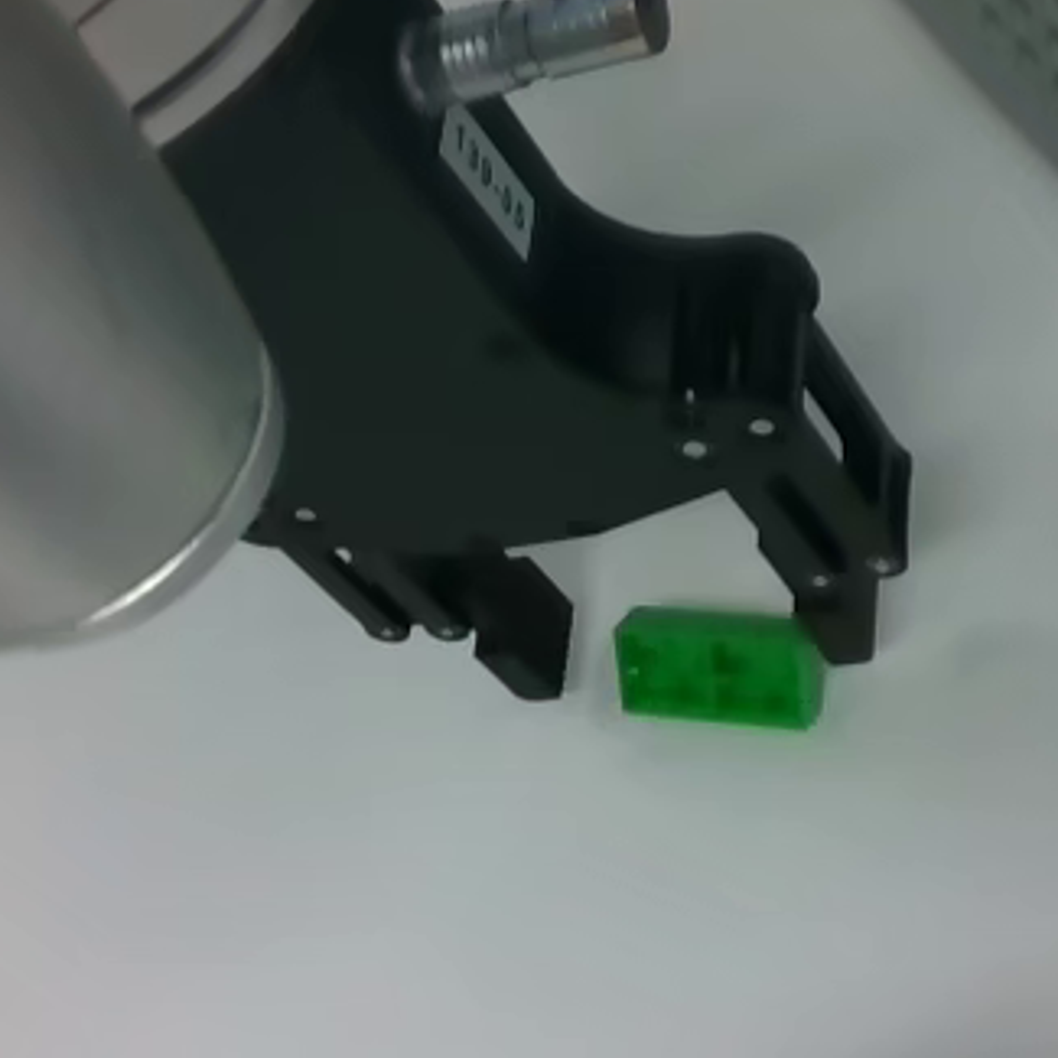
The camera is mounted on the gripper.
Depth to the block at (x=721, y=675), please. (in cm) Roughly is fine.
about 31 centimetres

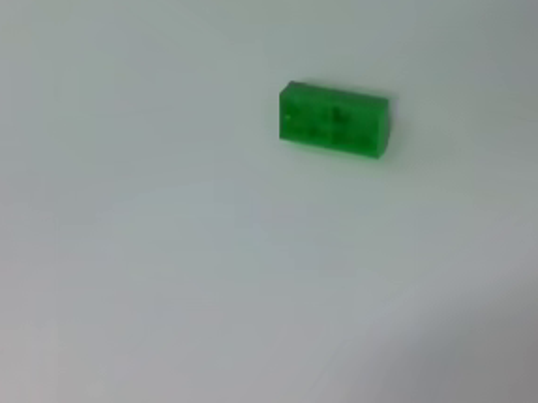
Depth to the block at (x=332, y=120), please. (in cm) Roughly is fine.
about 33 centimetres

